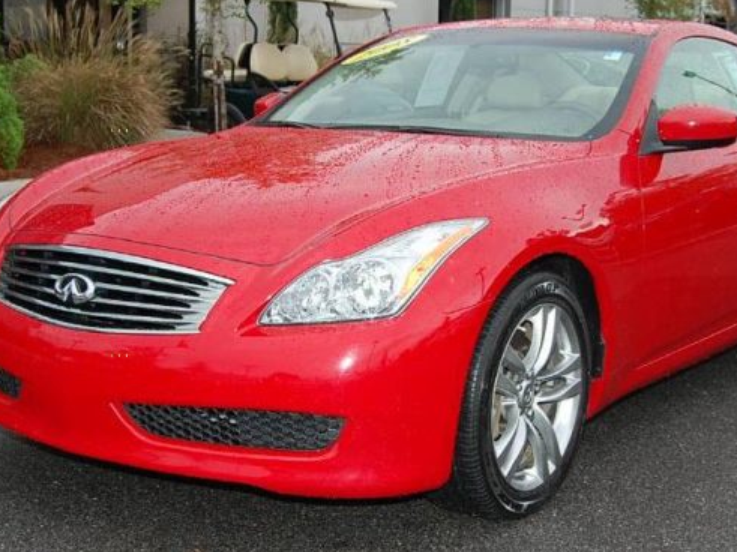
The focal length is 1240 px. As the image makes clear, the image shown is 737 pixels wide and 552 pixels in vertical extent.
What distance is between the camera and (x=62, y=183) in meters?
4.19

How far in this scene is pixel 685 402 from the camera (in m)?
5.07

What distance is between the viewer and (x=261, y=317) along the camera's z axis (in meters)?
3.26

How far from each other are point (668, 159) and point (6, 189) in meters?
7.65

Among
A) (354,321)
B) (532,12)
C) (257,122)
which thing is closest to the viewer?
(354,321)

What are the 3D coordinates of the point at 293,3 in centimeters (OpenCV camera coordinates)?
(-128, -464, 2115)

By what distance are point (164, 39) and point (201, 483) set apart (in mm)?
16083

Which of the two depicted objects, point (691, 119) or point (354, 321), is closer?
point (354, 321)

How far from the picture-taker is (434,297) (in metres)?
3.31

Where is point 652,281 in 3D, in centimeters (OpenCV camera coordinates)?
(98, 2, 425)

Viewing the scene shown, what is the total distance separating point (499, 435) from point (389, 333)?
24.6 inches

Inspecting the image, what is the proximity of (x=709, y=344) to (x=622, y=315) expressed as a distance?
862 millimetres

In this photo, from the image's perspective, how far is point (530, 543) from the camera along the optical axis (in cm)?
356

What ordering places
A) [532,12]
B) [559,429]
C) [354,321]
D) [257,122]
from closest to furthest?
[354,321] → [559,429] → [257,122] → [532,12]

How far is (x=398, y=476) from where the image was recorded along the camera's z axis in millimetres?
3332

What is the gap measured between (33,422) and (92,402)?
273 millimetres

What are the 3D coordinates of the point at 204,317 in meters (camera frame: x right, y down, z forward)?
(-0.43, 0.11, 3.30)

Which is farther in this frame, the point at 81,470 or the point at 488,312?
the point at 81,470

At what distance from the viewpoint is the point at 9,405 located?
3639mm

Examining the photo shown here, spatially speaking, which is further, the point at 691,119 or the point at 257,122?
the point at 257,122

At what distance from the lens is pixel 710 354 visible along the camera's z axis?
16.1 feet

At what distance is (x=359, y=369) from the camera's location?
3.21 metres

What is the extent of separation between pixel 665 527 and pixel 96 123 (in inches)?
418
